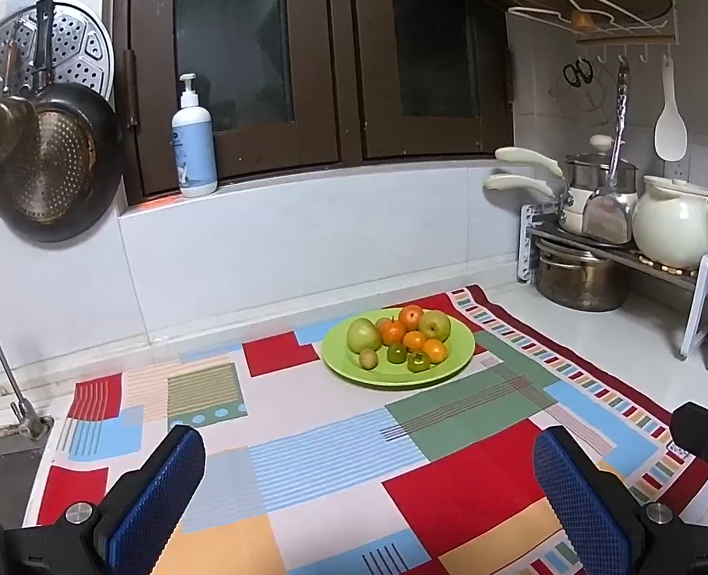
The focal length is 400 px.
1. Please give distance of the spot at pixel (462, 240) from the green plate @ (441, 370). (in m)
0.328 meters
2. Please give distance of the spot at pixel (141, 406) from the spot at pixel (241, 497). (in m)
0.243 meters
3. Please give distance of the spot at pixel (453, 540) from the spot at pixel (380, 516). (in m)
0.070 meters
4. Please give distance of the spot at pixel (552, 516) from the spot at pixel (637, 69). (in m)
0.733 meters
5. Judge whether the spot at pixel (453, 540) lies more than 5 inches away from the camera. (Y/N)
Y
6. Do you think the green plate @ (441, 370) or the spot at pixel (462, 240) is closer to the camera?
The green plate @ (441, 370)
